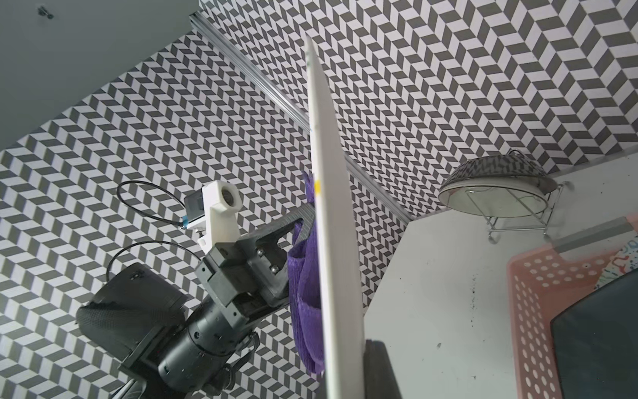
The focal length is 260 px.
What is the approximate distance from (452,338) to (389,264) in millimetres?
355

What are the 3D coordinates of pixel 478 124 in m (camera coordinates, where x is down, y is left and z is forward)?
(-0.146, -0.335, 0.516)

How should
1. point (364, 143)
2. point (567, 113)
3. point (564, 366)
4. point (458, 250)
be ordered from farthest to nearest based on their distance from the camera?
point (364, 143)
point (458, 250)
point (567, 113)
point (564, 366)

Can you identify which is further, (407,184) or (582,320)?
(407,184)

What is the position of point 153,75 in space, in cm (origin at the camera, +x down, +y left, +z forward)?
(-32.1, 45.8, 75.0)

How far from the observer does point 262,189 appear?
0.795 metres

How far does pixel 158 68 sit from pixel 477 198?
87.7cm

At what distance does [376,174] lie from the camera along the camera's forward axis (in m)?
0.825

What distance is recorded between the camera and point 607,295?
0.903 ft

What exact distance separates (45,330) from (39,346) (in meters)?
0.029

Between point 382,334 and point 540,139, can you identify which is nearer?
point 540,139

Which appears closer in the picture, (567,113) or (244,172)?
(567,113)

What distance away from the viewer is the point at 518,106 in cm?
44.6

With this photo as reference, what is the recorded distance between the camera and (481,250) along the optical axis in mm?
517

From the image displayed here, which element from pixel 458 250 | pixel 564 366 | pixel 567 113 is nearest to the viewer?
pixel 564 366

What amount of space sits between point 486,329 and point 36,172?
967mm

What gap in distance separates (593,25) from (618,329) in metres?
0.361

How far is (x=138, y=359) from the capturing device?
0.777 feet

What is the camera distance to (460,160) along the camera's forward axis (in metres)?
0.602

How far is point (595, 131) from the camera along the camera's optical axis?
0.402m

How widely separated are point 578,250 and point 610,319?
7.9cm

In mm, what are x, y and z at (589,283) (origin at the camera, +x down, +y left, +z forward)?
(101, -352, 307)

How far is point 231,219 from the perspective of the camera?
275 millimetres
